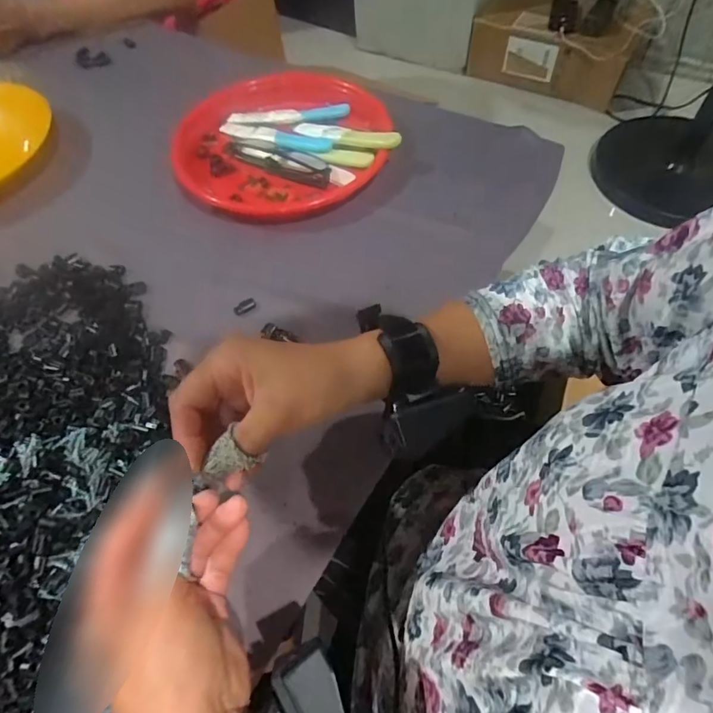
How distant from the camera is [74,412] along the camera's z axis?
1.183 ft

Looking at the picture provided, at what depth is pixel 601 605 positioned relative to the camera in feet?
0.594

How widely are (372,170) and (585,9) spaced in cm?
160.7

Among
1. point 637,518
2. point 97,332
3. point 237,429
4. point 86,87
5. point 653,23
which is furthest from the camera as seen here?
point 653,23

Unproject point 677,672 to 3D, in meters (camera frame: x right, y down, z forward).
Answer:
(0.106, 0.105, 0.151)

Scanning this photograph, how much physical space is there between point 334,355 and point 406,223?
262mm

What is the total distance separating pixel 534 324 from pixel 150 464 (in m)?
0.311

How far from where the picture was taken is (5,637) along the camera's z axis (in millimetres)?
292

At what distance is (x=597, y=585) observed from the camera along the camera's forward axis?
7.44 inches

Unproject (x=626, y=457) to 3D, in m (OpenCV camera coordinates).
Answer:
(0.122, 0.046, 0.206)

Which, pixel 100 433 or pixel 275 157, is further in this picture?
pixel 275 157

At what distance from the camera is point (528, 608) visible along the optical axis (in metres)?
0.197

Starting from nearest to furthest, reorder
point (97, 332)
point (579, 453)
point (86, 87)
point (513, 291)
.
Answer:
point (579, 453) < point (513, 291) < point (97, 332) < point (86, 87)

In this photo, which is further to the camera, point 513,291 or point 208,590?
point 513,291

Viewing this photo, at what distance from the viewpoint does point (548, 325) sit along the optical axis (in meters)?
0.319

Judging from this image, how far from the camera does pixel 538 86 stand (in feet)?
5.053

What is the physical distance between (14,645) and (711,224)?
0.495 m

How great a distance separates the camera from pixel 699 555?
0.558 ft

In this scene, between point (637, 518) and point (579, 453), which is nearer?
point (637, 518)

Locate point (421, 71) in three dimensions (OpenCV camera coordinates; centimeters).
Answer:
(23.5, -102.7, 164.1)

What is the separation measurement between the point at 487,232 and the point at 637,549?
38.6 centimetres

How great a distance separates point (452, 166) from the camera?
0.539 metres

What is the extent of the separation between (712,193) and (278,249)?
144.0cm
